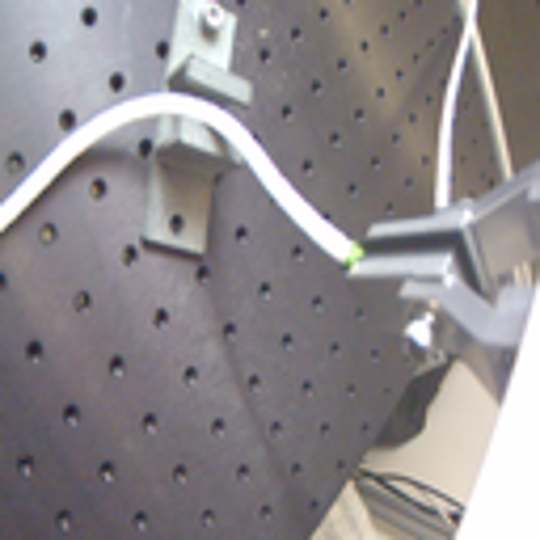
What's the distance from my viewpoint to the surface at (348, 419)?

approximately 262 millimetres

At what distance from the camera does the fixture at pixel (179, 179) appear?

approximately 189 millimetres

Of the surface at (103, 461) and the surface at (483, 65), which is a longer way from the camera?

the surface at (483, 65)

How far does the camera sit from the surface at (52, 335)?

approximately 161 millimetres

